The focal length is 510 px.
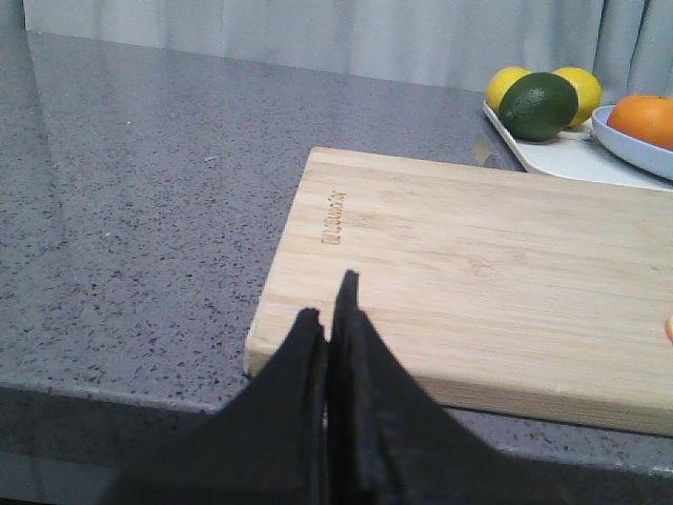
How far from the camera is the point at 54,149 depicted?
38.6 cm

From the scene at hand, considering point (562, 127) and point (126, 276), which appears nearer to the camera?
point (126, 276)

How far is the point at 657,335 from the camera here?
23.2cm

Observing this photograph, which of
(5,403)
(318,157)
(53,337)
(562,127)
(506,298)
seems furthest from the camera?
(562,127)

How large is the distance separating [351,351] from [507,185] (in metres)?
0.309

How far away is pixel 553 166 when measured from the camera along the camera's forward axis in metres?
0.474

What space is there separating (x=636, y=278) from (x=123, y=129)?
0.395 metres

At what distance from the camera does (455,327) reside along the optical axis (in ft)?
0.724

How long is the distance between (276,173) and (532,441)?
26.6 centimetres

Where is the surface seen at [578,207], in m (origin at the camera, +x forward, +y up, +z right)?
(0.354, 0.015, 0.165)

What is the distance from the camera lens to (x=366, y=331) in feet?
0.343

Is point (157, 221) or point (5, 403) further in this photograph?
point (157, 221)

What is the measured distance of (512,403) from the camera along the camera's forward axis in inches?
7.80

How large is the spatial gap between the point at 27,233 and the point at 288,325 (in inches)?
6.60

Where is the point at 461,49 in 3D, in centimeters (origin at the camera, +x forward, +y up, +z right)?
(73.1, 25.3, 17.5)

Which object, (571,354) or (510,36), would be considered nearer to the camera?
(571,354)

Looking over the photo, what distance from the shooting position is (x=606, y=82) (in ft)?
2.410

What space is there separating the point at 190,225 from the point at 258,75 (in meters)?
0.437

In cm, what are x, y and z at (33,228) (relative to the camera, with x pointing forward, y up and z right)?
(28.5, 0.0, -16.7)

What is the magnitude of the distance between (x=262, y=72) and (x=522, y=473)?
710 mm

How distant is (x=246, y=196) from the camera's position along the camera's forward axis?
0.352 meters

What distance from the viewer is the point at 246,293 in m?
0.253

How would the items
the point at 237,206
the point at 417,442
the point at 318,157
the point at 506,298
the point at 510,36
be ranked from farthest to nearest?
1. the point at 510,36
2. the point at 318,157
3. the point at 237,206
4. the point at 506,298
5. the point at 417,442
